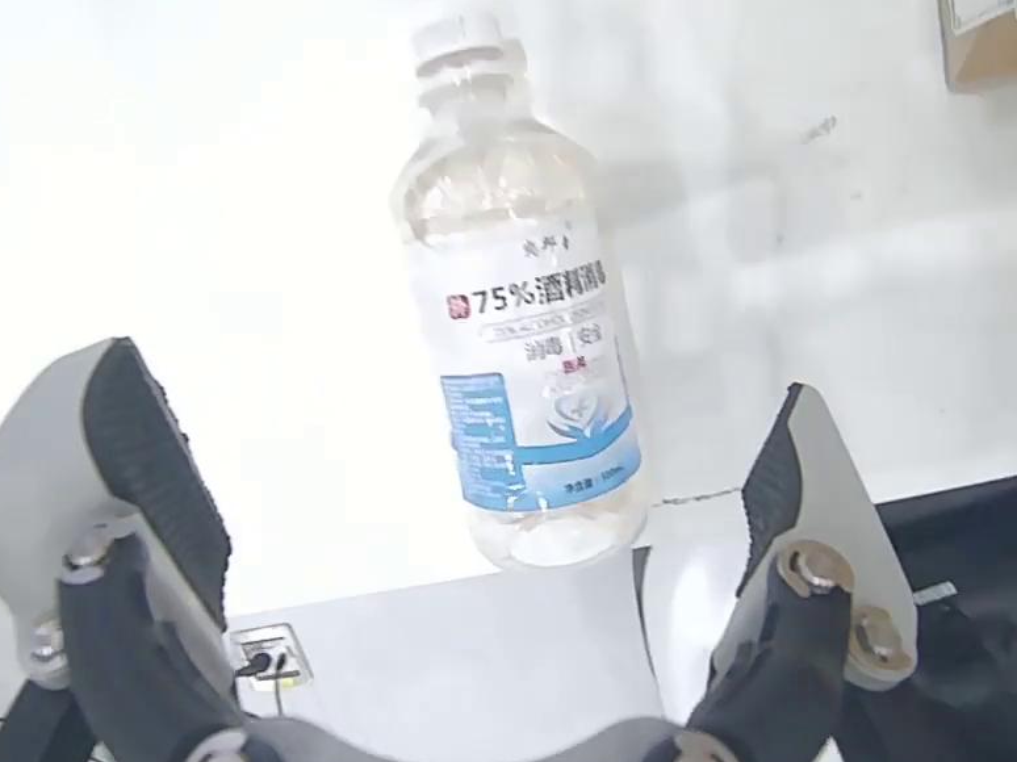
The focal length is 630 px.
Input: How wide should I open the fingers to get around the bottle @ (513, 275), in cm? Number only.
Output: 6.3
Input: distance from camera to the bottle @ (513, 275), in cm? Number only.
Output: 18.4
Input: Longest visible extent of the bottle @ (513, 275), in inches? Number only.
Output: 6.8
